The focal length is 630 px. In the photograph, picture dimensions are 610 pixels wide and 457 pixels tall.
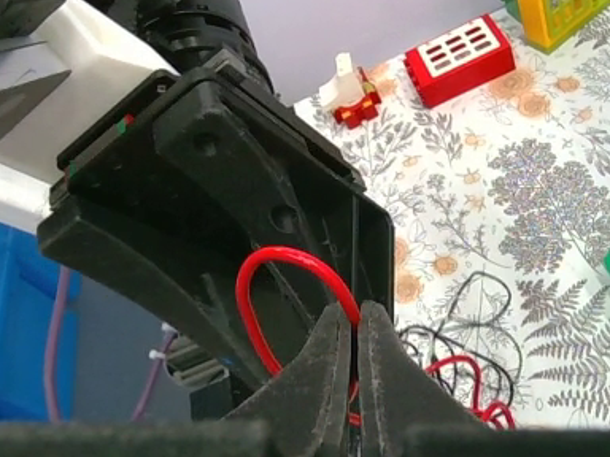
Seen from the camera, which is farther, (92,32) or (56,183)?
(56,183)

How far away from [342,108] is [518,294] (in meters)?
0.291

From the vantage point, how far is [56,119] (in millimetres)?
192

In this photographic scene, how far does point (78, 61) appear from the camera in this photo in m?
0.181

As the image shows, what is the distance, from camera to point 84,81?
185mm

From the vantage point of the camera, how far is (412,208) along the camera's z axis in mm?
577

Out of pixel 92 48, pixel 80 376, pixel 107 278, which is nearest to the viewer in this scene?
pixel 92 48

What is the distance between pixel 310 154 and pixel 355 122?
0.472 m

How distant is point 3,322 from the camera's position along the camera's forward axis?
22.52 inches

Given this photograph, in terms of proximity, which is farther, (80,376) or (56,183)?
(80,376)

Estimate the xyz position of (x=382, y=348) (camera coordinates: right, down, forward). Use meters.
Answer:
(0.014, 0.021, 0.109)

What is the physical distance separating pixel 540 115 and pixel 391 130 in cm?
15.1

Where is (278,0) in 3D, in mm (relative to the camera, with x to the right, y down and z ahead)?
(-28, -252, 698)

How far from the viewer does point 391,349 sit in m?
0.108

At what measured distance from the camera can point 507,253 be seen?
0.507 metres

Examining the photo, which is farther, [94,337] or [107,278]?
[94,337]

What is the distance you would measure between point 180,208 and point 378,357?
0.118 metres

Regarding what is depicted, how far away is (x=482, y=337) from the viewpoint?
476mm

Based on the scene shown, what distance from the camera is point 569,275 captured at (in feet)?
1.545

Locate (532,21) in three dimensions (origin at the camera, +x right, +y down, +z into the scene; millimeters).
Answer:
(223, -203, 594)

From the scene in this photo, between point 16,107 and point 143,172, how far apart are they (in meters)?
0.038

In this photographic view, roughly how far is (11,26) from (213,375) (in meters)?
0.451

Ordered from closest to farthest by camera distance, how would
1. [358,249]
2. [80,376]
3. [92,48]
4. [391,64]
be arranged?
[92,48], [358,249], [80,376], [391,64]
